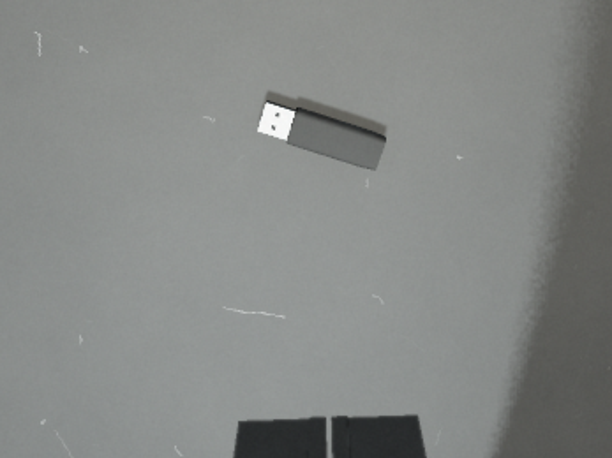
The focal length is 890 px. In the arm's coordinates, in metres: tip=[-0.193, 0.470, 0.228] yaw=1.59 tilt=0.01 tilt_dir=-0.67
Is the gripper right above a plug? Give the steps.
Plug: at (323, 134)
Going straight down, the gripper lands at: (324, 92)
Error right in the image ≈ -0.001 m
Error up in the image ≈ -0.014 m
Image right, in the arm's axes = (cos(yaw), sin(yaw)) = (cos(1.59), sin(1.59)) = (-0.019, 1.000)
Image up, in the arm's axes = (-sin(yaw), cos(yaw)) = (-1.000, -0.019)
Move = error right · image right + error up · image up = -0.001 · (-0.019, 1.000) + (-0.014) · (-1.000, -0.019) = (0.014, -0.001) m
Goal = tip + move = (-0.193, 0.470) + (0.014, -0.001) = (-0.179, 0.469) m
Distance to move = √(0.014² + (-0.001)²) = 0.014 m
Lined up (within 0.02 m)? 0.014 < 0.02, so yes
